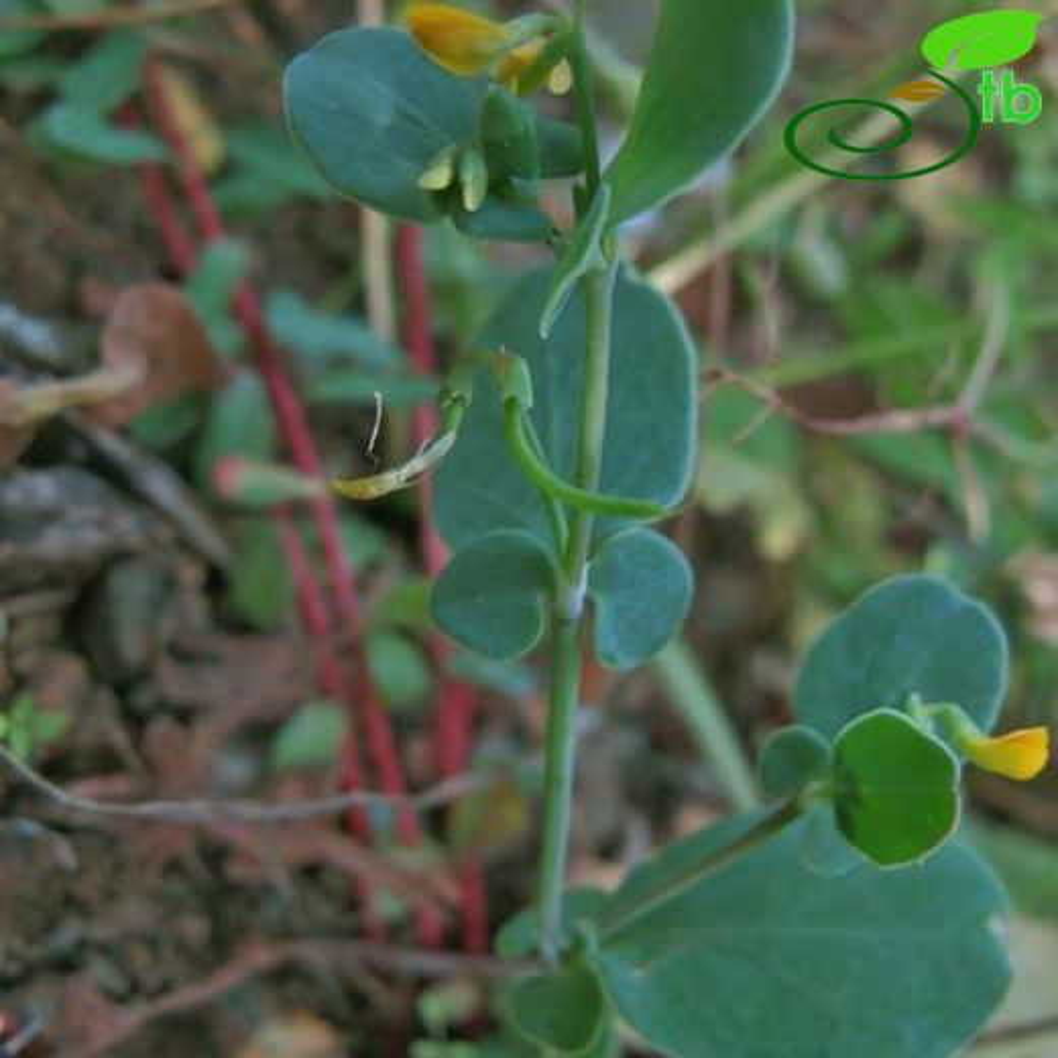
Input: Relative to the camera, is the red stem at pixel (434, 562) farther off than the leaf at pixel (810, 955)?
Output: Yes.
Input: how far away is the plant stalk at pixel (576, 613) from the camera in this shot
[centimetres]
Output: 17.8 centimetres.
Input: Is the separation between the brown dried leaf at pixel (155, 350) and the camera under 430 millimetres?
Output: Yes.
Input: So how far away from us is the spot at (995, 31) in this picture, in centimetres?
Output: 19.8 centimetres.
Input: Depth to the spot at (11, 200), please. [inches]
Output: 9.5 inches.
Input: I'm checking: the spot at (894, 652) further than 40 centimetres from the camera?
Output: No.
